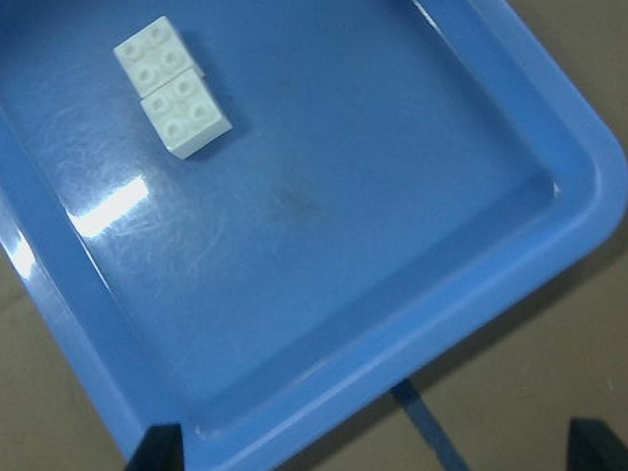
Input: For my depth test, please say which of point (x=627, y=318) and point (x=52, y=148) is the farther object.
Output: Point (x=52, y=148)
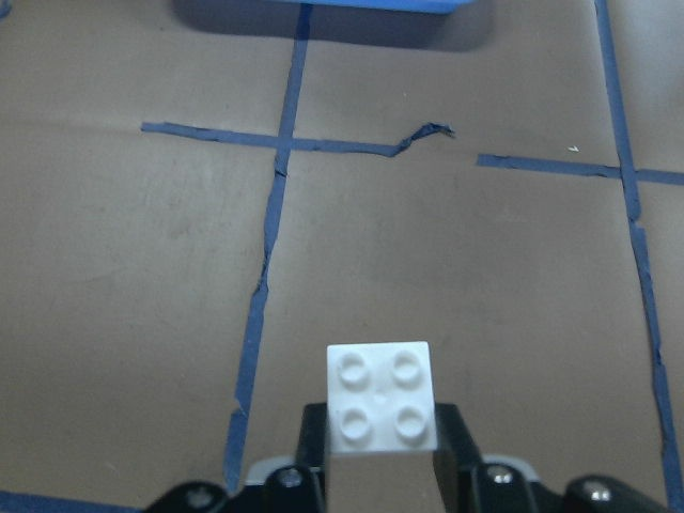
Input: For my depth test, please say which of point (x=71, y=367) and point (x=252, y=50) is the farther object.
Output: Point (x=252, y=50)
